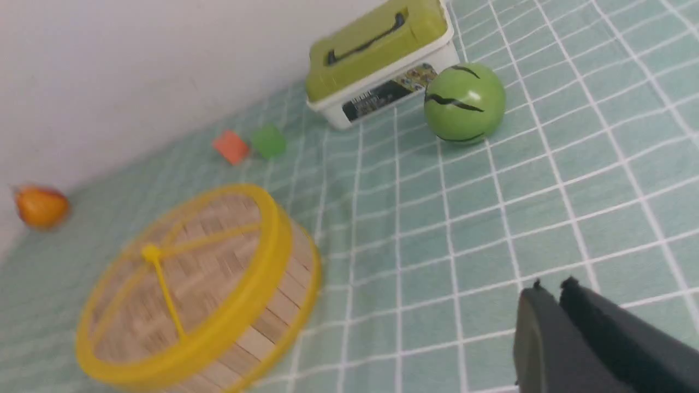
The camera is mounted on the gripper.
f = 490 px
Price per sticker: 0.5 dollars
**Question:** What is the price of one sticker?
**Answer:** 0.5 dollars

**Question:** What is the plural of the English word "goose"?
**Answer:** The plural of "goose" is "geese".

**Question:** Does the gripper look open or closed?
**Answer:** Closed, or nearly closed

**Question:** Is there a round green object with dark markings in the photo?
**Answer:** Yes, there is a round green object with dark markings.

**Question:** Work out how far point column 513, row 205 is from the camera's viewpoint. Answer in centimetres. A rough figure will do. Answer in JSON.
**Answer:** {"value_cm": 42}

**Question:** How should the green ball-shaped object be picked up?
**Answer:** Grip both sides gently so it doesn't roll

